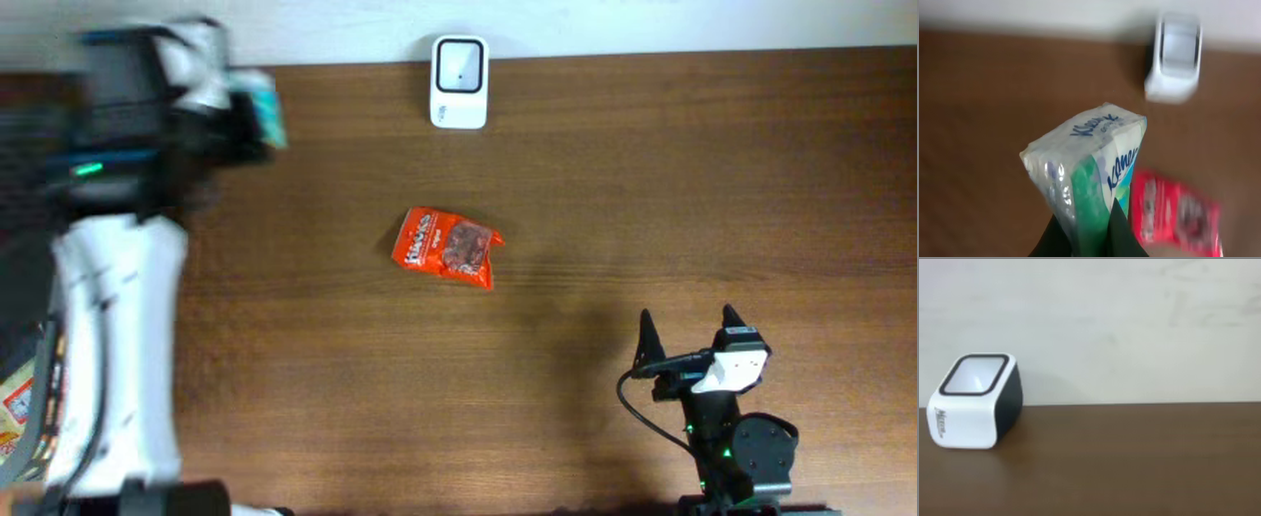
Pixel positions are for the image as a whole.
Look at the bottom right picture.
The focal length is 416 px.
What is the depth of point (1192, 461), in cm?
48.1
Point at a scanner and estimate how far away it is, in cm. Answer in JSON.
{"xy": [976, 401], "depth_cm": 50.5}
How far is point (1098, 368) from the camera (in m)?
0.619
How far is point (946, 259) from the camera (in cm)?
55.3
